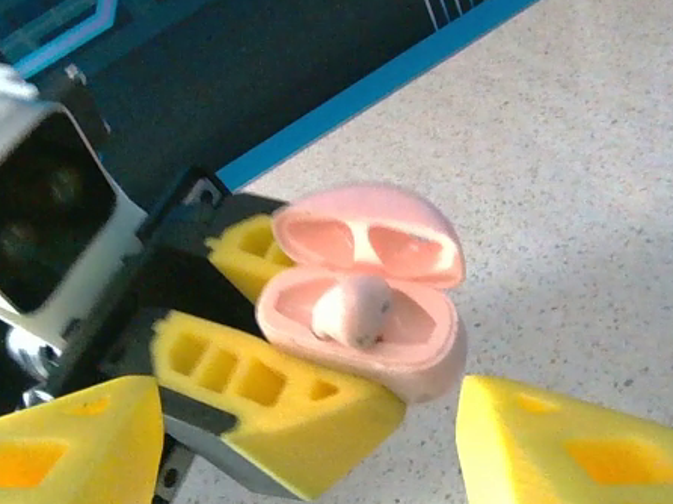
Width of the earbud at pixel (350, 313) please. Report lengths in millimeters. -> ~15 millimeters
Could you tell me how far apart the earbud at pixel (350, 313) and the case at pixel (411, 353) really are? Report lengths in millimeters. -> ~15 millimeters
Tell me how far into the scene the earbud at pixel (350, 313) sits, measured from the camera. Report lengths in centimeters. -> ~12.1 centimeters
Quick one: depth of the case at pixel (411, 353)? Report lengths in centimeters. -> ~12.2 centimeters
